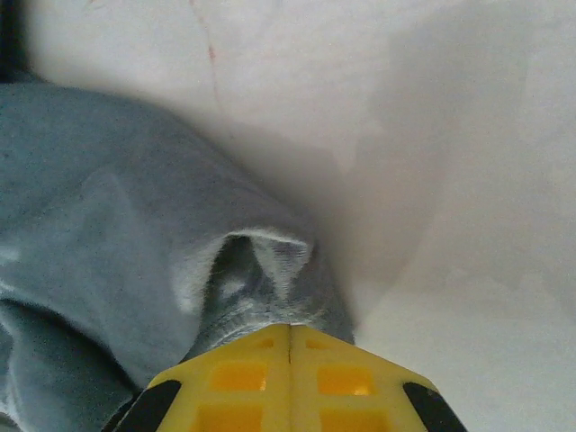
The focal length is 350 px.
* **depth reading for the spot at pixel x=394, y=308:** 10 centimeters
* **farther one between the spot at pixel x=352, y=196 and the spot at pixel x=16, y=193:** The spot at pixel x=16, y=193
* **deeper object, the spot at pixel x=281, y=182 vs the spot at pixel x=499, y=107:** The spot at pixel x=281, y=182
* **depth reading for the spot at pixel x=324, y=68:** 9 centimeters
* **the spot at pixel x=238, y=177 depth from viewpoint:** 10 centimeters
